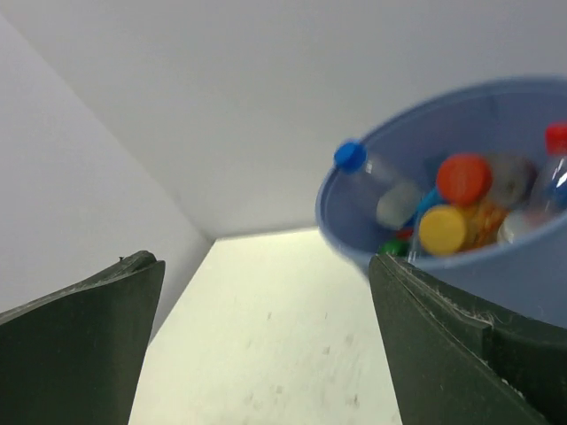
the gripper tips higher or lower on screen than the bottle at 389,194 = Lower
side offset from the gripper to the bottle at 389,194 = Right by 12 centimeters
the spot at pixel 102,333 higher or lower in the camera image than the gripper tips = Lower
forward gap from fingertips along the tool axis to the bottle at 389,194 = 19 centimeters
